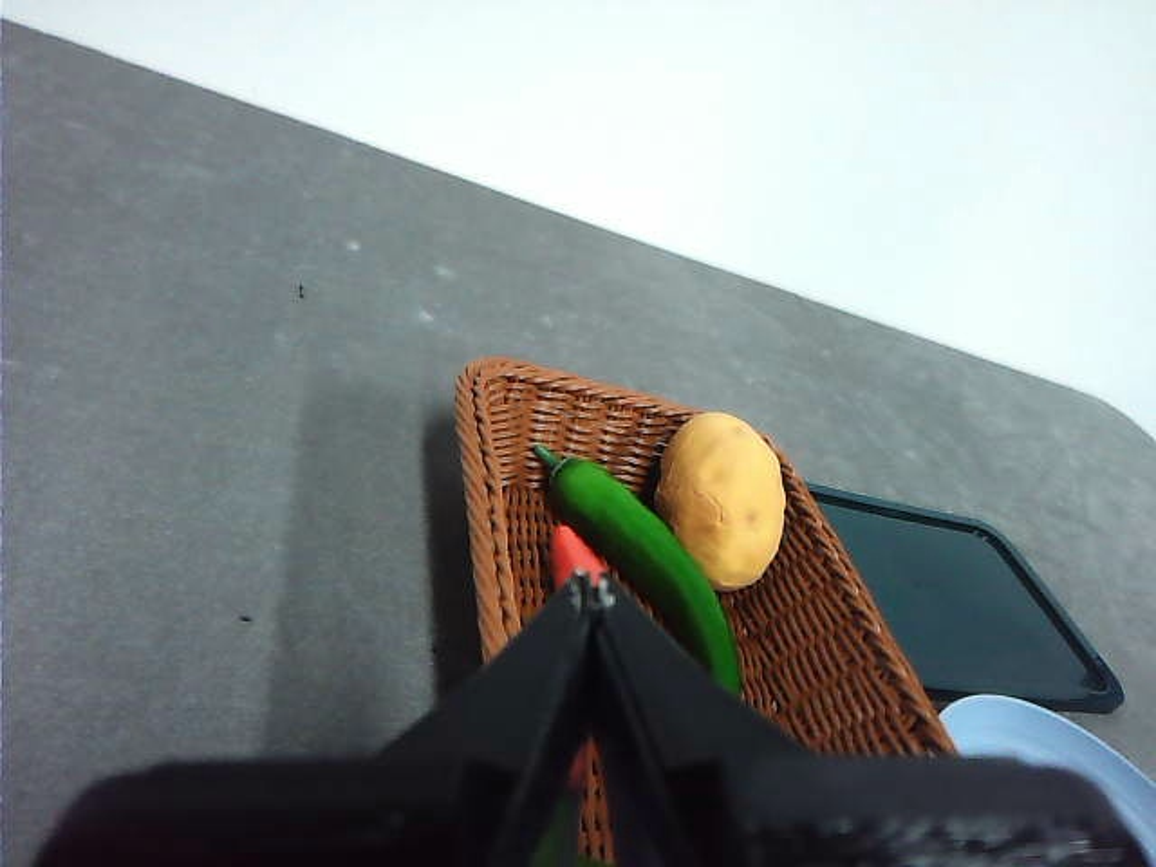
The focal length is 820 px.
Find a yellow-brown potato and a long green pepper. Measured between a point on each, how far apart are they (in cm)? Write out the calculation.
Yellow-brown potato: pixel (721, 497), depth ~ 38.7 cm
Long green pepper: pixel (642, 551), depth ~ 38.1 cm
Difference across the image ~ 4.5 cm
Depth difference = 38.7 - 38.1 = 0.6 cm
Straight-line distance = sqrt(difference across the image**2 + depth difference**2) = sqrt(4.5**2 + 0.6**2) = 4.5 cm
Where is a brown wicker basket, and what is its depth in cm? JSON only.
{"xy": [497, 524], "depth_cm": 30.5}
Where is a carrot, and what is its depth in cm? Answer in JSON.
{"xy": [575, 551], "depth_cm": 36.0}
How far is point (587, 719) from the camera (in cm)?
11.5
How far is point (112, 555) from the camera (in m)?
0.300
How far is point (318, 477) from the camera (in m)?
0.374
